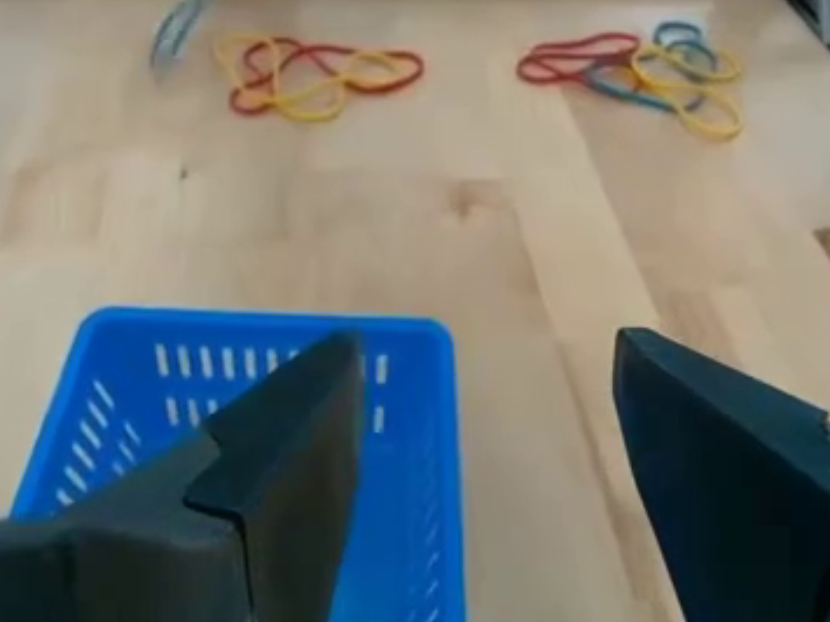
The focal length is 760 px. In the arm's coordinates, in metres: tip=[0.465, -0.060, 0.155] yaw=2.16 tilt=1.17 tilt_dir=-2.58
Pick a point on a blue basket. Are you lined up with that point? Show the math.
Blue basket: pixel (398, 494)
Going straight down, the gripper lands: below the image
Gap right in the image ~ -0.009 m
Gap up in the image ~ 0.062 m
Image right, in the arm's axes = (cos(yaw), sin(yaw)) = (cos(2.16), sin(2.16)) = (-0.556, 0.831)
Image up, in the arm's axes = (-sin(yaw), cos(yaw)) = (-0.831, -0.556)
Move = gap right * image right + gap up * image up = -0.009 * (-0.556, 0.831) + 0.062 * (-0.831, -0.556) = (-0.047, -0.042) m
Goal = tip + move = (0.465, -0.060) + (-0.047, -0.042) = (0.418, -0.102) m
Length of the move = sqrt((-0.047)**2 + (-0.042)**2) = 0.063 m
Lined up (within 0.02 m)? 0.063 >= 0.02, so no
